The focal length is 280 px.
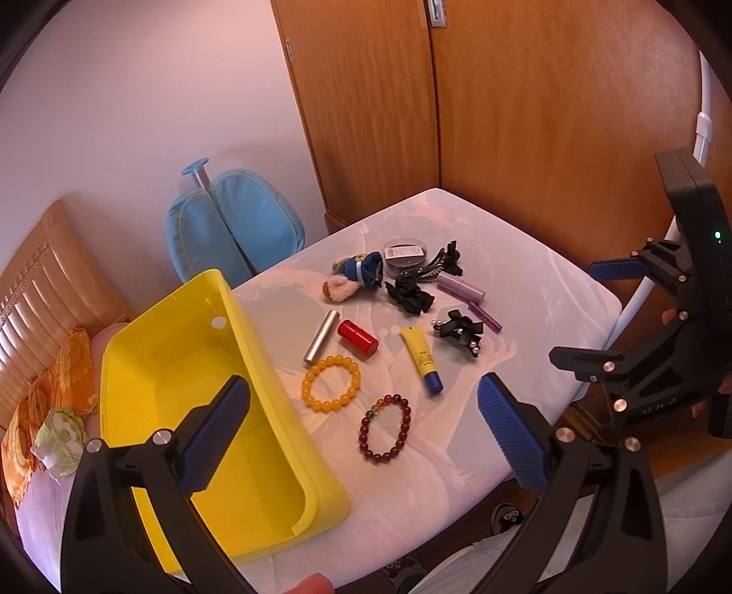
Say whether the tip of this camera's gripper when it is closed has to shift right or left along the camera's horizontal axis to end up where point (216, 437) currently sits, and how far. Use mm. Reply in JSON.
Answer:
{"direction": "left", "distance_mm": 51}

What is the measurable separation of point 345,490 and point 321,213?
4.235ft

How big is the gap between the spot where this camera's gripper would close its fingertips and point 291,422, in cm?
14.6

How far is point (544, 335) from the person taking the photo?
0.328 meters

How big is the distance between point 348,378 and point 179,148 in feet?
3.416

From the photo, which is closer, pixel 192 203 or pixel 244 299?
pixel 244 299

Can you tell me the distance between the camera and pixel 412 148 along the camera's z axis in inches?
24.17

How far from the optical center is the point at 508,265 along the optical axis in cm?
42.2

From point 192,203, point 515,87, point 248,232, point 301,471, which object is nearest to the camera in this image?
point 301,471

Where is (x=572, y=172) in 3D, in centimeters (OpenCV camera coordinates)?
(34.9, -21.4, 33.6)

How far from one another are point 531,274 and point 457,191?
305mm

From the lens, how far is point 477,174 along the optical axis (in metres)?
0.527

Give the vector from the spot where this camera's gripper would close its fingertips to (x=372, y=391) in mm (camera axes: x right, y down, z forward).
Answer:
(11, 74, 194)

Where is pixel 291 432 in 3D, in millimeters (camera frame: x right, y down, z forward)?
(-60, 110, 211)

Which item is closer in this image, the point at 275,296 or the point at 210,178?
the point at 275,296

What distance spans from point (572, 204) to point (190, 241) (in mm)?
933

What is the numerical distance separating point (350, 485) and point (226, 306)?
23.4cm

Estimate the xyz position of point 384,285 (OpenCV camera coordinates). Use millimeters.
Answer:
(33, -23, 435)

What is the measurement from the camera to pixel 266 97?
848 millimetres

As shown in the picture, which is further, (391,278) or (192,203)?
(192,203)

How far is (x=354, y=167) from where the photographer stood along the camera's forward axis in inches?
35.04

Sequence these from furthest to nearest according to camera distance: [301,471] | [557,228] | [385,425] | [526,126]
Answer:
[557,228], [526,126], [385,425], [301,471]

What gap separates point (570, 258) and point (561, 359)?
0.413 metres

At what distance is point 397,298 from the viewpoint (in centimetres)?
39.3

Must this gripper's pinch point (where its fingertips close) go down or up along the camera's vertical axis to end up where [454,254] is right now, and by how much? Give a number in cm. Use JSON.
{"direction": "up", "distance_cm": 10.6}

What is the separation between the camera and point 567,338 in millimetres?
316

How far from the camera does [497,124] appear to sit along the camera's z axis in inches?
16.02
